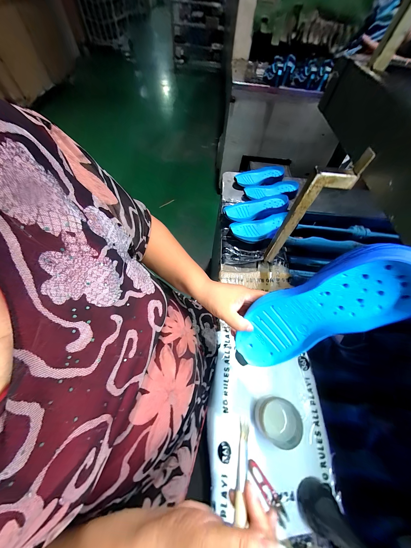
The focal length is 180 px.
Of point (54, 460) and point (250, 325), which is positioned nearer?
point (54, 460)

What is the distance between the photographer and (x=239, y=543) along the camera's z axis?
0.461ft

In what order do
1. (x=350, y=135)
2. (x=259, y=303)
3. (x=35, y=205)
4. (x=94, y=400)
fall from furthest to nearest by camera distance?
(x=350, y=135), (x=259, y=303), (x=94, y=400), (x=35, y=205)

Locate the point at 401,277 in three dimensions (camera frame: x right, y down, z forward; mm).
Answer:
(196, 3, 180)

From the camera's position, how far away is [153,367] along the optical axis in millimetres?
268

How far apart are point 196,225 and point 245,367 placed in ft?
6.50

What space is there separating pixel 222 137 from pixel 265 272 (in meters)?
2.11

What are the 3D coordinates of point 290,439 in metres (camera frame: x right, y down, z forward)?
(0.171, 0.334, 0.361)

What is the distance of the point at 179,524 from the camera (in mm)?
164

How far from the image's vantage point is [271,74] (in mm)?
1112

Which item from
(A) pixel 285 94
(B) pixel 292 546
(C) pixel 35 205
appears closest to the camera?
(C) pixel 35 205

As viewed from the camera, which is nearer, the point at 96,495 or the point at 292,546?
the point at 96,495

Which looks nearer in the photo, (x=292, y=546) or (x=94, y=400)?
(x=94, y=400)

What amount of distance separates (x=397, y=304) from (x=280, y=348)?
0.15m

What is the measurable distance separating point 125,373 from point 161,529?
142 millimetres

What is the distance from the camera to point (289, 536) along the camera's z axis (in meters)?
0.32

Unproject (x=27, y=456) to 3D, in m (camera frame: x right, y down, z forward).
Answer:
(-0.136, 0.139, 0.137)

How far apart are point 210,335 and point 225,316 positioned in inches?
8.43

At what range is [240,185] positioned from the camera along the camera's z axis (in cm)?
82.3

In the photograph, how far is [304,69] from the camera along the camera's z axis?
110.8cm

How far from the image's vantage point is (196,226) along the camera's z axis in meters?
2.24

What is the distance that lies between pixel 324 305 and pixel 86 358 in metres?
0.27

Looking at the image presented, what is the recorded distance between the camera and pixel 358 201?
794 mm
